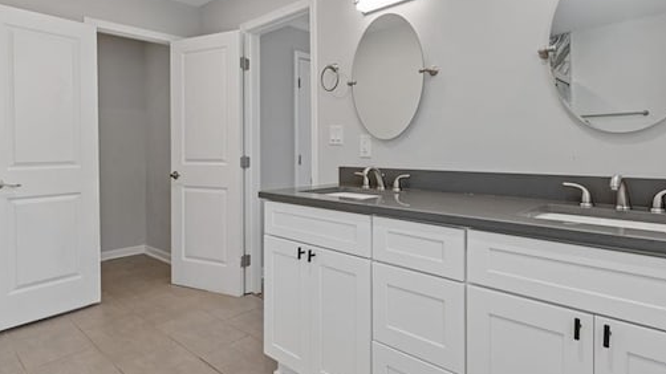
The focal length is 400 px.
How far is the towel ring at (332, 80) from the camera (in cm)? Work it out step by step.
Edge pixels: (329, 64), (329, 92)
True size ≈ 18.0 cm
Apparent size = 92 - 64 = 28 px
Depth = focal length × true size / apparent size = 400 × 18.0 / 28 = 257.1 cm
